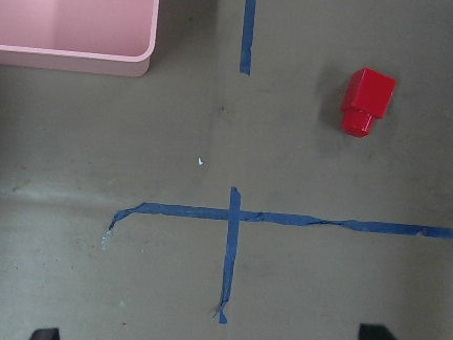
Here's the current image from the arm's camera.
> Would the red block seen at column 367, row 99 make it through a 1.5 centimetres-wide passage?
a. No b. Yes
a
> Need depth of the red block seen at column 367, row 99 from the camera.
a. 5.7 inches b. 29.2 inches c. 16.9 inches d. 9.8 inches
c
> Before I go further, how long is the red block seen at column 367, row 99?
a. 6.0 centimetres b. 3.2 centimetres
a
